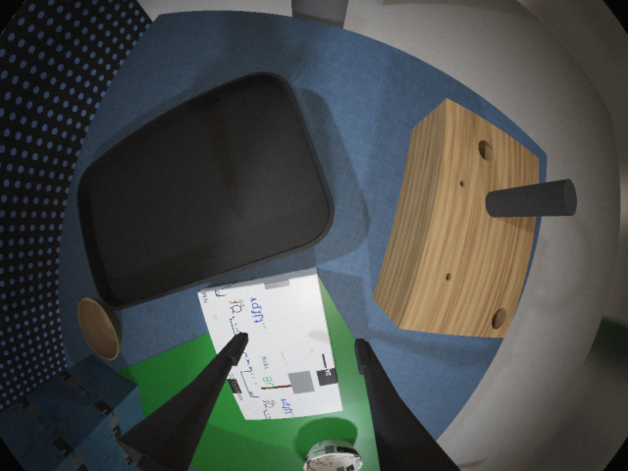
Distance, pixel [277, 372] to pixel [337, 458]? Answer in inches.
7.7
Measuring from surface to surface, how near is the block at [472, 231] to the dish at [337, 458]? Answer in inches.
7.5
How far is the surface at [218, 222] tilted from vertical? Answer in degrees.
90
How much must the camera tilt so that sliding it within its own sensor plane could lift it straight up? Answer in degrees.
87
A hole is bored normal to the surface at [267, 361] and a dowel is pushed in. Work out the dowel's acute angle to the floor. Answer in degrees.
90
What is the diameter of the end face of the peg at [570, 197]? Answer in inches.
0.8
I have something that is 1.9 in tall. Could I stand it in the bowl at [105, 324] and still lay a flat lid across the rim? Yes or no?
No
